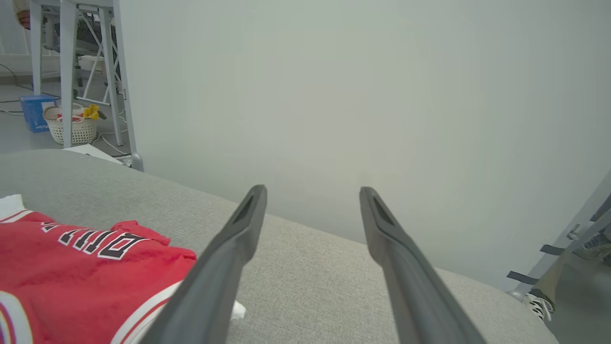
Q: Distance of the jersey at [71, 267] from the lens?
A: 22.2 cm
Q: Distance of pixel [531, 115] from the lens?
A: 41.0 cm
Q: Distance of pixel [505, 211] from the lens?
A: 48.3 cm
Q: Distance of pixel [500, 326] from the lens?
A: 31.5 cm
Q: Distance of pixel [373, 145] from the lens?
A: 52.6 cm
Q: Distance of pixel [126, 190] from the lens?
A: 41.9 cm
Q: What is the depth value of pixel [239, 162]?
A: 67.0 cm
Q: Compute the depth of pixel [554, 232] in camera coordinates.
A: 46.4 cm
